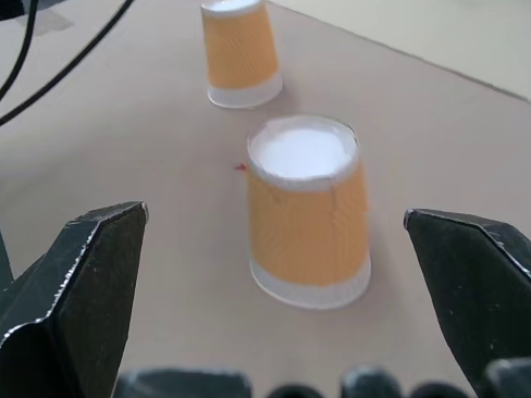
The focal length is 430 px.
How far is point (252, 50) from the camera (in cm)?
36.6
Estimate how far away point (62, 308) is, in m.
0.059
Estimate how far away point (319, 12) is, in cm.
53.5
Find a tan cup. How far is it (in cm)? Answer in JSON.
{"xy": [245, 79], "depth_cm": 38.0}
